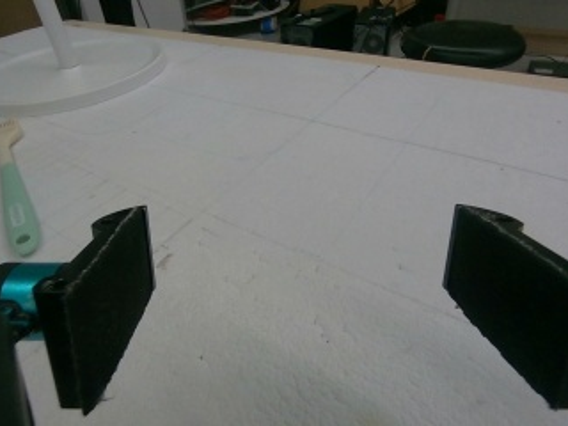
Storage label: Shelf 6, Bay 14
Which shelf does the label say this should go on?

It should go on shelf 6.

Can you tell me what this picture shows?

Black gripper jaws are held open above a white surface, with a green-handled tool and a round white base on the left and a dark round seat in the background.

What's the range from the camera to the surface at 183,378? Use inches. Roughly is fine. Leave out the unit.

5

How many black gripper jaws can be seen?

Two

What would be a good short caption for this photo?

Open gripper over a white tabletop

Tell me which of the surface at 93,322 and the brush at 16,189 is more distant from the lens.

brush at 16,189

